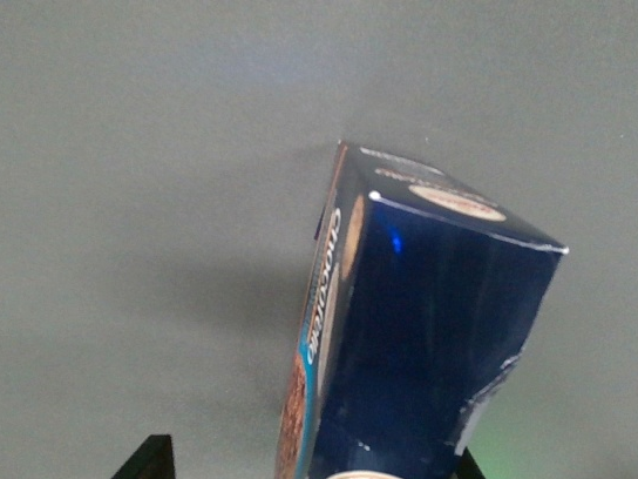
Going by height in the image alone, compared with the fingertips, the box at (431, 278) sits higher.
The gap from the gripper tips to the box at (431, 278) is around 9.2 cm.
